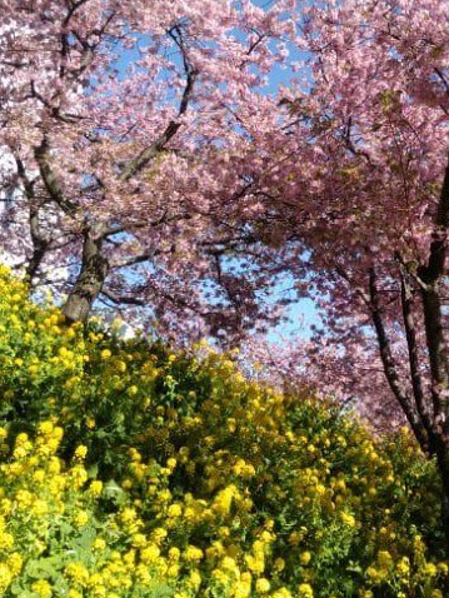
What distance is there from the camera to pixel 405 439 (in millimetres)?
13711

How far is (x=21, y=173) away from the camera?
62.3 feet

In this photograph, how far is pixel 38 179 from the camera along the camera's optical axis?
19678 millimetres

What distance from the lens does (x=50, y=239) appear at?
64.7 ft

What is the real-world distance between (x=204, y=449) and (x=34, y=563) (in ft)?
11.0

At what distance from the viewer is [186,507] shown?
718cm

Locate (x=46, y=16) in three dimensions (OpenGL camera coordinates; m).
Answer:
(-3.87, 6.17, -17.49)

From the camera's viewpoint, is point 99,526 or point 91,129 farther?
point 91,129

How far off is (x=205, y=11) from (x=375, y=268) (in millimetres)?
8077

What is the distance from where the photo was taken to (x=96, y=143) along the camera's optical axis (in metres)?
16.3

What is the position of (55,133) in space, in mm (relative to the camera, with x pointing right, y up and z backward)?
(-3393, 3383, -16461)

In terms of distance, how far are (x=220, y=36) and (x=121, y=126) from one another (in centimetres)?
357

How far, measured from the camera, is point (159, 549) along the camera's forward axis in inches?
261

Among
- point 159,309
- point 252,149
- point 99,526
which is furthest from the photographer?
point 159,309

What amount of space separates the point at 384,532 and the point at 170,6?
39.0 feet

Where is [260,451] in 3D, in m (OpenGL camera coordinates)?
(0.43, -1.69, -9.30)

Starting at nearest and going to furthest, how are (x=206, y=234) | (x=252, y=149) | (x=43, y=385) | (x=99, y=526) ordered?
(x=99, y=526) < (x=43, y=385) < (x=252, y=149) < (x=206, y=234)

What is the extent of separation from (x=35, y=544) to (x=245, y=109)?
10961 millimetres

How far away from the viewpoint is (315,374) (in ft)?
60.5

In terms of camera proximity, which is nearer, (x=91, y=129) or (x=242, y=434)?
(x=242, y=434)

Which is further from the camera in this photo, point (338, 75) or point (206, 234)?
point (206, 234)

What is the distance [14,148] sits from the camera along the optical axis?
1739 cm

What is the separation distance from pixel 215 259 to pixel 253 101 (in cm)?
378
